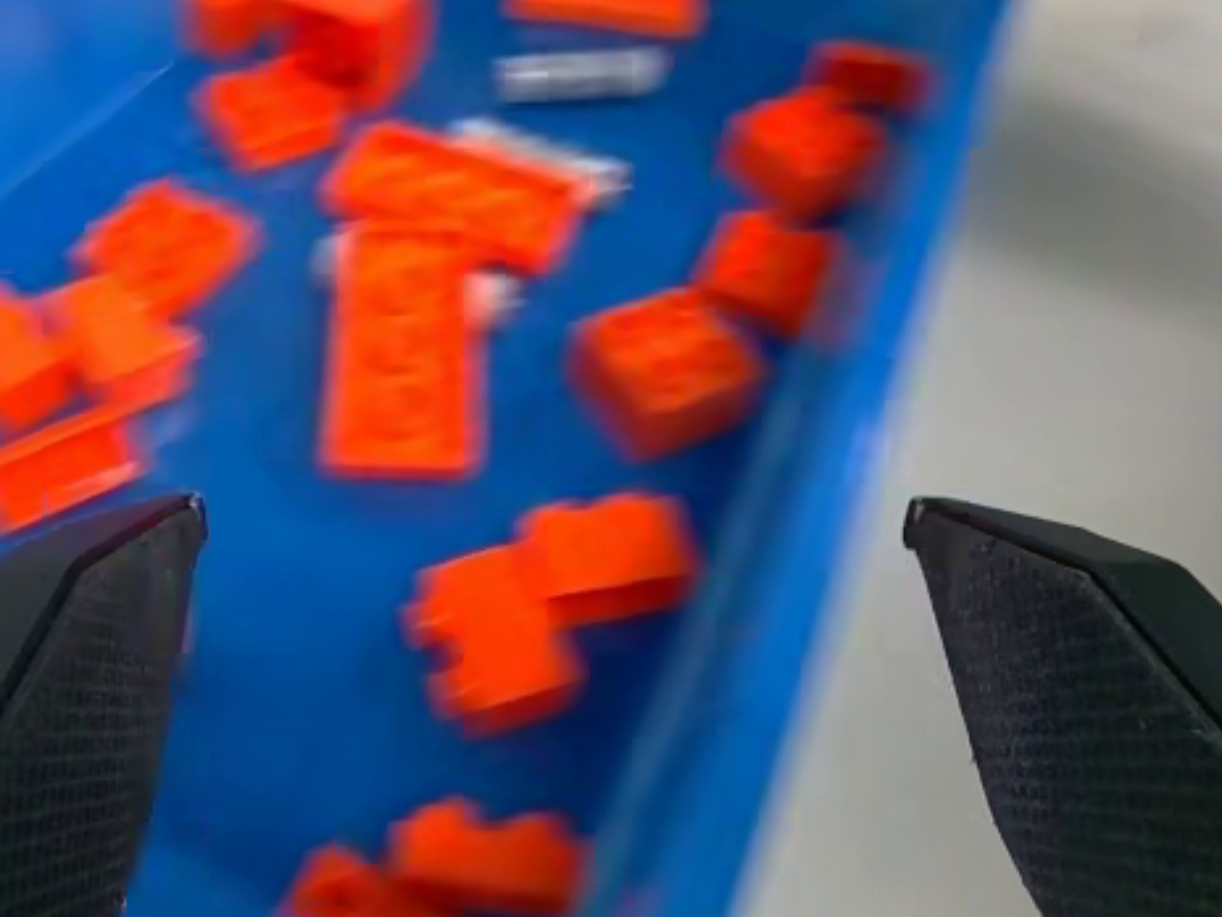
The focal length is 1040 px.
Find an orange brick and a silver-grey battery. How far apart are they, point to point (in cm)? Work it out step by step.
Orange brick: pixel (670, 378), depth ≈ 22.1 cm
Silver-grey battery: pixel (617, 72), depth ≈ 29.9 cm
Offset across the image ≈ 9.5 cm
Depth offset = 29.9 - 22.1 = 7.8 cm
Straight-line distance = √(offset across the image² + depth offset²) = √(9.5² + 7.8²) = 12.3 cm
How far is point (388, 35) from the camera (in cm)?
28.3
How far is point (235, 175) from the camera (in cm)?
27.4
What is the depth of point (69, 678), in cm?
7.0
